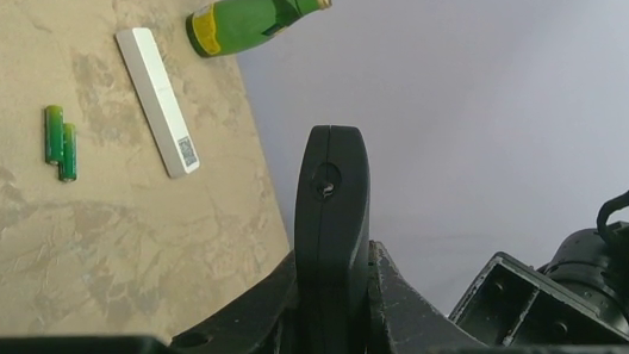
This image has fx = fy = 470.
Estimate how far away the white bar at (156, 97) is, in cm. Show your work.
Real size ~ 14.6 cm
Opposite edges: (131, 29), (185, 175)
Apparent size = sqrt((185 - 131)**2 + (175 - 29)**2) = 156 px
Depth = focal length * real size / apparent size = 470 * 14.6 / 156 = 44.0 cm
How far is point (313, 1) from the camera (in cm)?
58.7
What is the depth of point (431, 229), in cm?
78.8
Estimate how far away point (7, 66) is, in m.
0.309
